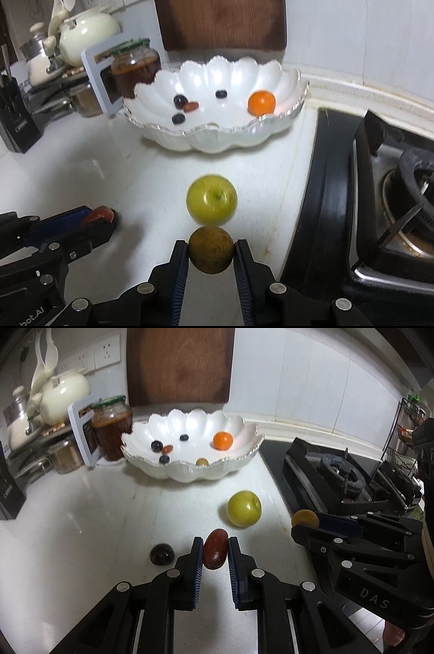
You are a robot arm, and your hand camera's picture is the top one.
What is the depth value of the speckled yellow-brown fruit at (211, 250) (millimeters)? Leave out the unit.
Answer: 111
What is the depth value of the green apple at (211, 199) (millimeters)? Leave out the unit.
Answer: 194
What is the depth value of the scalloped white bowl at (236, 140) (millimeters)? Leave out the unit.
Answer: 244
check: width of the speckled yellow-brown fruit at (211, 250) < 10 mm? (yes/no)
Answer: No
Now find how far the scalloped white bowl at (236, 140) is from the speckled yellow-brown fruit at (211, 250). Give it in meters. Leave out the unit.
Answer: 0.160
